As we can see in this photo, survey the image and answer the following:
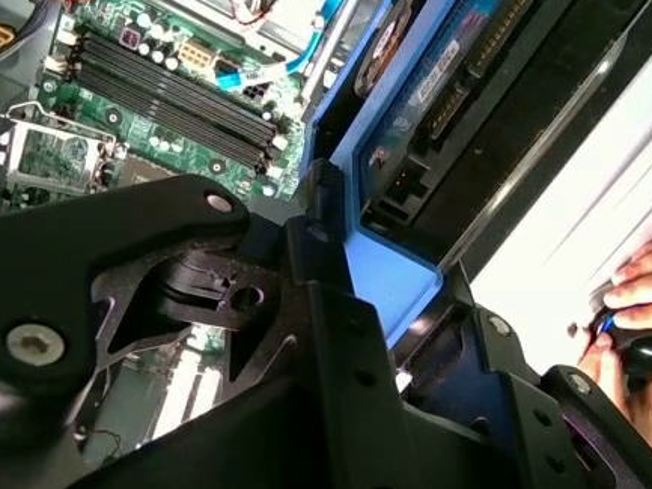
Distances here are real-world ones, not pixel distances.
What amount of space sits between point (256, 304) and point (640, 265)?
0.414 m

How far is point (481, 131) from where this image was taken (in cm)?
13.2

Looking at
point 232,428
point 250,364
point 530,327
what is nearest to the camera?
point 232,428

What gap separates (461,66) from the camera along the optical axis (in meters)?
0.127

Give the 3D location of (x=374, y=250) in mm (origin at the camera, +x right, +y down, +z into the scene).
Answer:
(11, 1, 135)

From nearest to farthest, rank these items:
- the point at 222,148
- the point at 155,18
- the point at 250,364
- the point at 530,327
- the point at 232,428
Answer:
the point at 232,428, the point at 250,364, the point at 155,18, the point at 222,148, the point at 530,327

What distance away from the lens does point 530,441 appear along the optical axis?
8.6 cm

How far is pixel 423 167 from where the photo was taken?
138 mm

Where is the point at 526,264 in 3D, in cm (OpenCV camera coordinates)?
(15.7, 1.6, 46.5)

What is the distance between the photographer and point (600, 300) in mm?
473

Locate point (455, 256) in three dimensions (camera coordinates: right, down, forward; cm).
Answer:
(3.1, 0.3, 14.3)

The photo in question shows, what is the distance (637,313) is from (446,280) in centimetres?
36.2

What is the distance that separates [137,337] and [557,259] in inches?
16.45

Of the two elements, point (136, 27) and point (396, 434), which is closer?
point (396, 434)

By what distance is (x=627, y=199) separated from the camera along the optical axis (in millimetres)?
434

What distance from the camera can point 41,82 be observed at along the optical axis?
0.390m

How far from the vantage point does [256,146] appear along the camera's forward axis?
1.312ft

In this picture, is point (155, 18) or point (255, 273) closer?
point (255, 273)

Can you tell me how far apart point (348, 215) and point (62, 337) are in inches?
3.25

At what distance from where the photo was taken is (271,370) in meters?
0.098

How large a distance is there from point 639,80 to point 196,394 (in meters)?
0.392

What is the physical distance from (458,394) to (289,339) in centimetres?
3.8

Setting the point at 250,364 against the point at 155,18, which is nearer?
the point at 250,364
